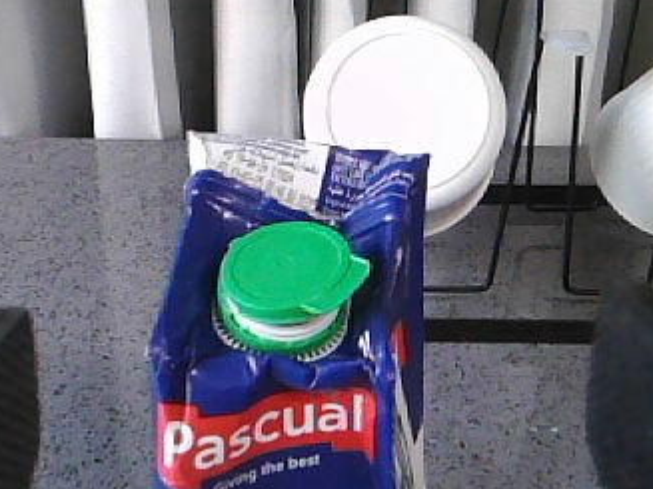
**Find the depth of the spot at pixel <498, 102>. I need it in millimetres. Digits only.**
397

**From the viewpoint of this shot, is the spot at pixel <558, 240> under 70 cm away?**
yes

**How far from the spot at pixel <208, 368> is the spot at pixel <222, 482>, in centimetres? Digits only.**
2.6

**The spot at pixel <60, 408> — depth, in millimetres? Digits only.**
457

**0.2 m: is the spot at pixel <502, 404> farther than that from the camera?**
yes

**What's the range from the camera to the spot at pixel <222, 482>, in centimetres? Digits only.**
22.5

